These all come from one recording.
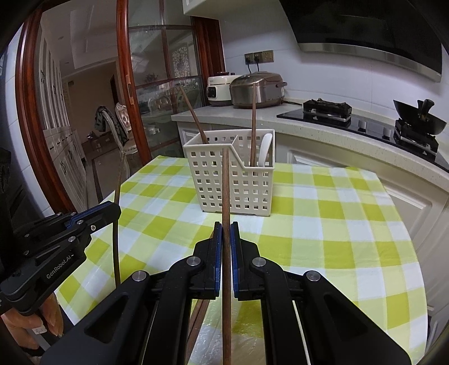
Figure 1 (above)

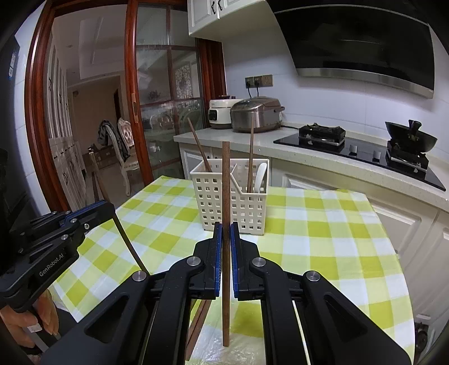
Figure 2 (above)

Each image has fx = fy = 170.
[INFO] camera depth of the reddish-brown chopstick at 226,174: 12.5 centimetres.
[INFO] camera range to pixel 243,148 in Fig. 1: 33.4 centimetres.
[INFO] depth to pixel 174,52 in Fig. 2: 107.9 centimetres.
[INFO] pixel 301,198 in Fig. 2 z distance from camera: 47.8 centimetres.
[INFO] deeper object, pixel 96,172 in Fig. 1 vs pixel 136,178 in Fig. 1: Pixel 96,172 in Fig. 1.
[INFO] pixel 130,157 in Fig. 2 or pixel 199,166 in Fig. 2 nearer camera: Pixel 199,166 in Fig. 2.
